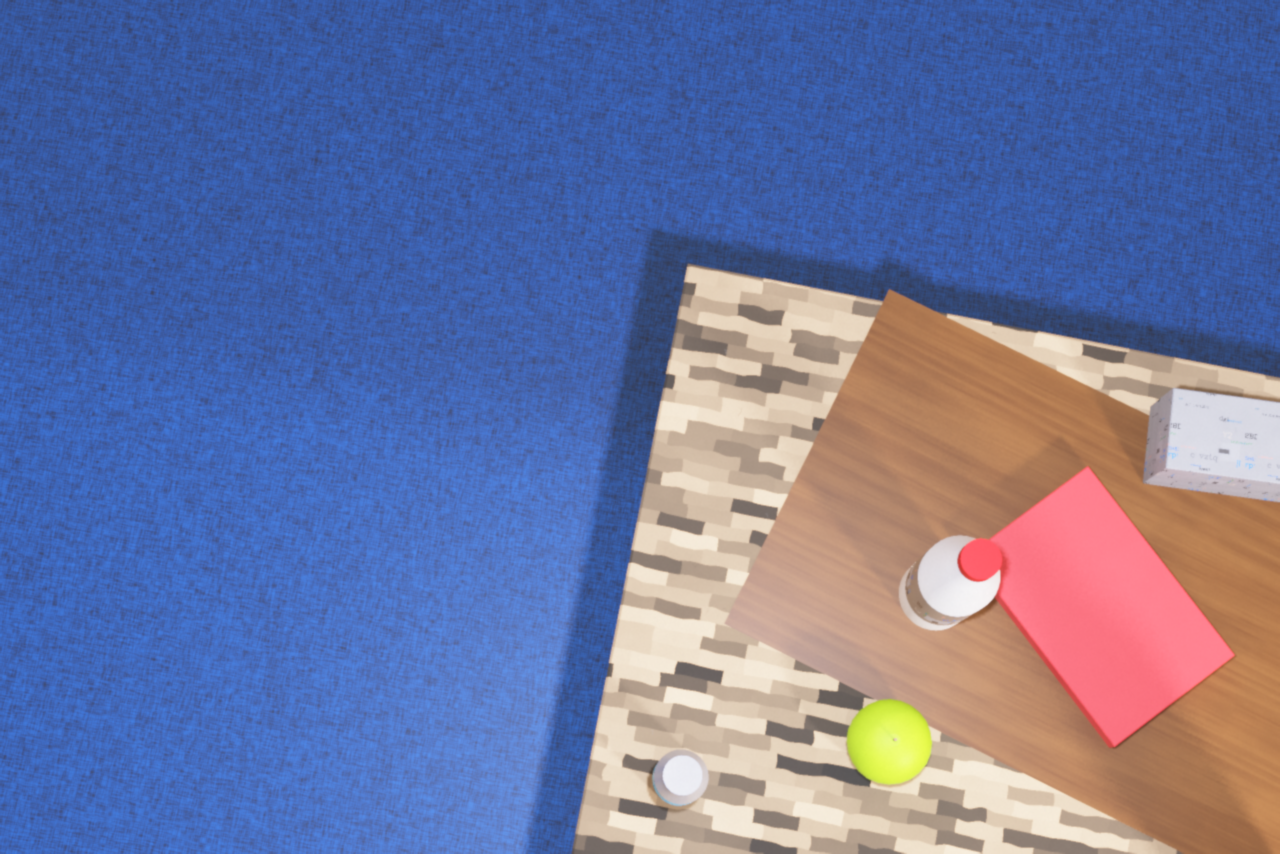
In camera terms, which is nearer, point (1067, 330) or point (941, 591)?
point (941, 591)

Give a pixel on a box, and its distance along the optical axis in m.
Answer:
(1103, 608), 1.808 m

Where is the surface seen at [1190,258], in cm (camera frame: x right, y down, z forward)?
(63.7, -19.5, 255.5)

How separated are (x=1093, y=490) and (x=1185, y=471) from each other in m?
0.083

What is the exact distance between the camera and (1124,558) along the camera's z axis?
181.6cm

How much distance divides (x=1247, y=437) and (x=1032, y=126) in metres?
0.882

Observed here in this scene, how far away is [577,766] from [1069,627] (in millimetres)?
788

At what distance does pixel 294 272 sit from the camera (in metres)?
2.537

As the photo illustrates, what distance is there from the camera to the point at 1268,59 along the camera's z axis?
2.601 meters

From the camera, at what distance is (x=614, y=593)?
2.474 m

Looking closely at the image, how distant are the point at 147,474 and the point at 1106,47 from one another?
121.8cm

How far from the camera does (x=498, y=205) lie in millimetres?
2555

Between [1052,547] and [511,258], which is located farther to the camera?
[511,258]

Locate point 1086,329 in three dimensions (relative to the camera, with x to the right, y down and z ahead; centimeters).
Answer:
(51.3, -11.2, 253.8)

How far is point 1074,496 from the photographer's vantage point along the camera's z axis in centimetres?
182.5

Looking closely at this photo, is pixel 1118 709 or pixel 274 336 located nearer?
pixel 1118 709

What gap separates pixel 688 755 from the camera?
1.719 meters

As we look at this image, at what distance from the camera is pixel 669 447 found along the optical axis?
185.0 cm
